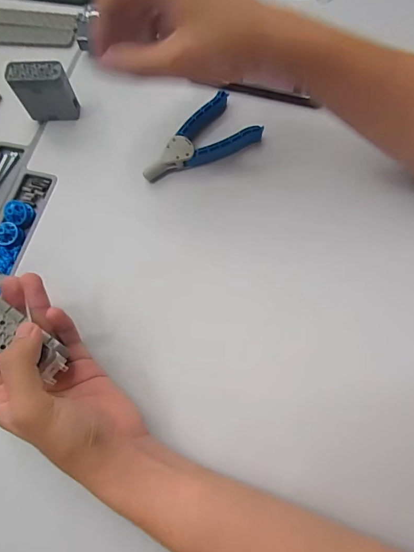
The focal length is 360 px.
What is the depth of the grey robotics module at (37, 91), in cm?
38.5
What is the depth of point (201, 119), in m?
0.375
